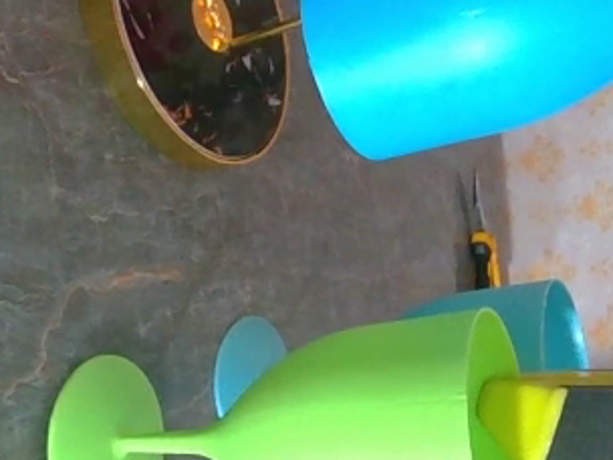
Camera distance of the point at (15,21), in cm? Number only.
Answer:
32.2
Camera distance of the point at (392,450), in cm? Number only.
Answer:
23.6
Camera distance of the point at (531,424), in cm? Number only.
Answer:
27.2
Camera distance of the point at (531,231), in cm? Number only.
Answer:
94.7
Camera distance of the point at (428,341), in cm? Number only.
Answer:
25.1
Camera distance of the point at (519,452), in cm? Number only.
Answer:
27.1
